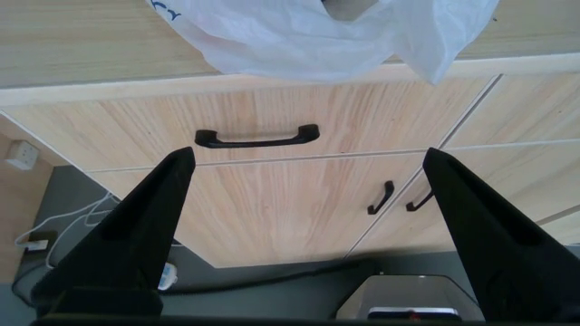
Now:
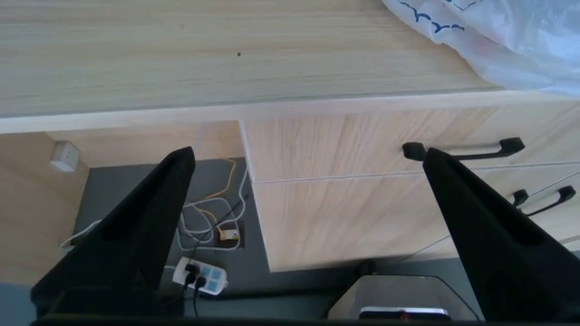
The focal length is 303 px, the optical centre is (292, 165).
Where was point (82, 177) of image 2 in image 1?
[43, 174]
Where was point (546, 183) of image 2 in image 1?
[408, 173]
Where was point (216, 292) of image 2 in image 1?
[164, 288]
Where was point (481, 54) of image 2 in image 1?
[200, 40]
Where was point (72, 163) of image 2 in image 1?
[28, 161]
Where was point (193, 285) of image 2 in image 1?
hidden
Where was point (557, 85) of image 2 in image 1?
[259, 68]
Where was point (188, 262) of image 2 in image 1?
hidden
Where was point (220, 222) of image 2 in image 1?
hidden
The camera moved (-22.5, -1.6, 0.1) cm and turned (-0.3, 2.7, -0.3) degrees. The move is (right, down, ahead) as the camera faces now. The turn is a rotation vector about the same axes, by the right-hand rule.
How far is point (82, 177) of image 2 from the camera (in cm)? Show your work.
Match in image 1: (43, 174)
Lens distortion: small
Corrected for the turn = (43, 174) rotated by (0.3, -2.7, 0.3) degrees = (18, 171)
Parallax in x = 18 − 82 = -64 px
Pixels from centre = 18 − 292 = -274 px
Depth = (focal length × move right − pixels from centre × move ahead) ÷ parallax = (303 × (-22.5) − (-274) × 0.1) ÷ (-64) = (-6817.5 − (-27.4)) ÷ (-64) = -6790.1 ÷ (-64) = 106.1 cm
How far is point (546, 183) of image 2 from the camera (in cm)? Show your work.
Match in image 1: (408, 173)
Lens distortion: small
Corrected for the turn = (408, 173) rotated by (0.3, -2.7, 0.3) degrees = (392, 172)
Parallax in x = 392 − 546 = -154 px
Pixels from centre = 392 − 292 = 100 px
Depth = (focal length × move right − pixels from centre × move ahead) ÷ parallax = (303 × (-22.5) − 100 × 0.1) ÷ (-154) = (-6817.5 − 10) ÷ (-154) = -6827.5 ÷ (-154) = 44.3 cm
